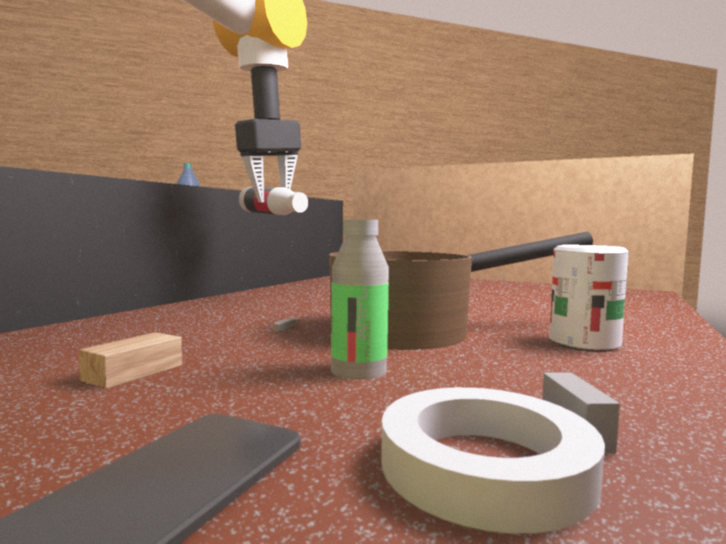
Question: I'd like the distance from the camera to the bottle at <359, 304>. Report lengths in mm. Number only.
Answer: 394

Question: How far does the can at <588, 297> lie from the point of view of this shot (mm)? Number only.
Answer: 492

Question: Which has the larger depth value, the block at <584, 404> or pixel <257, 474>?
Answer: block at <584, 404>

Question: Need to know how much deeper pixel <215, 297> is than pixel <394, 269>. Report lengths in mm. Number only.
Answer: 335

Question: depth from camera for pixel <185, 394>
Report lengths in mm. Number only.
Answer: 360

